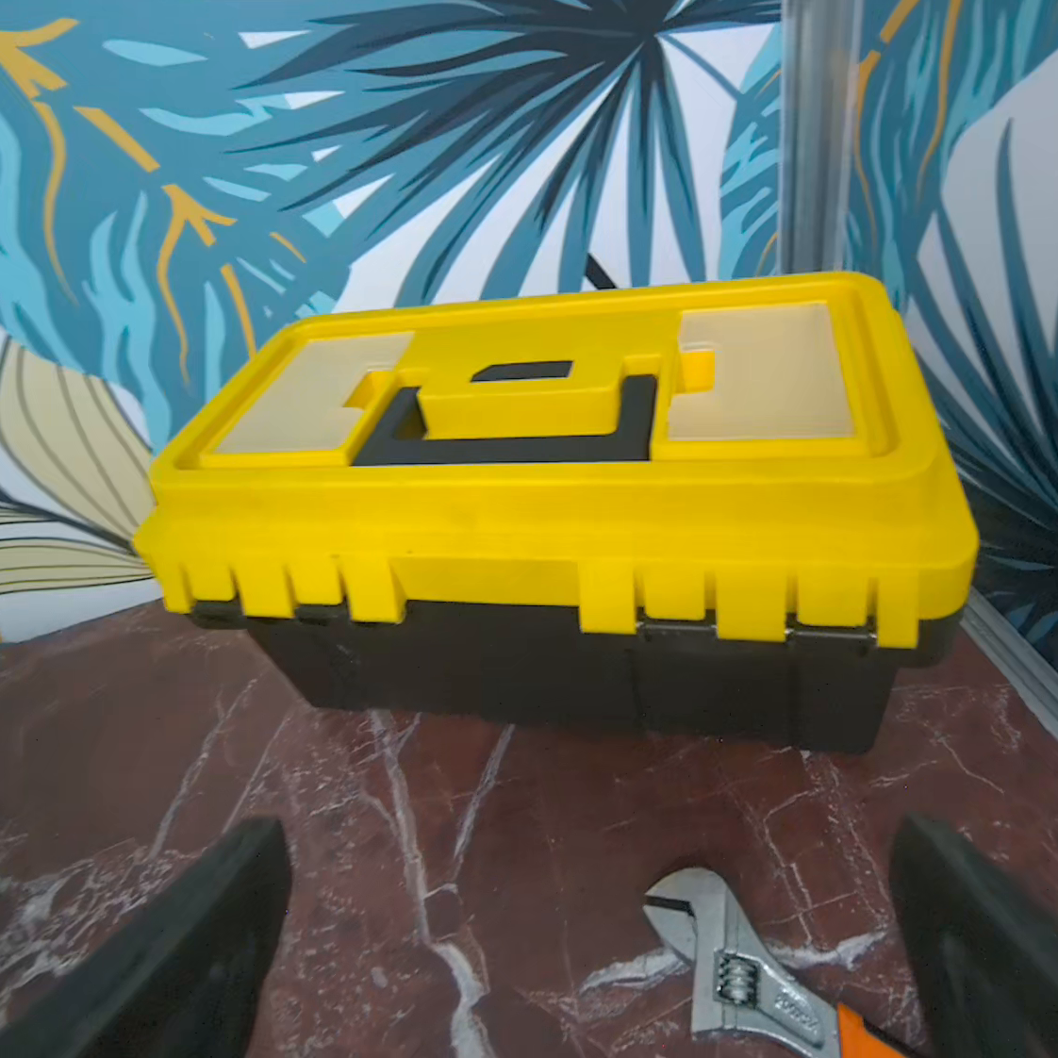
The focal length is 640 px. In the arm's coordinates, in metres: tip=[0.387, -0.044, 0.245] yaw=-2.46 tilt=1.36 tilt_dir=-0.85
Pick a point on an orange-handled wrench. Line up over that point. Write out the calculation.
Orange-handled wrench: at (735, 976)
Spot straight below the gripper: below the picture
Offset right in the picture ≈ 0.021 m
Offset up in the picture ≈ 0.043 m
Picture right, in the arm's axes = (cos(yaw), sin(yaw)) = (cos(-2.46), sin(-2.46)) = (-0.777, -0.630)
Picture up, in the arm's axes = (-sin(yaw), cos(yaw)) = (0.630, -0.777)
Move = offset right · picture right + offset up · picture up = 0.021 · (-0.777, -0.630) + 0.043 · (0.630, -0.777) = (0.011, -0.047) m
Target = tip + move = (0.387, -0.044) + (0.011, -0.047) = (0.398, -0.091) m
Length of the move = √(0.011² + (-0.047)²) = 0.048 m
Already lined up (within 0.02 m)? 0.048 ≥ 0.02, so no
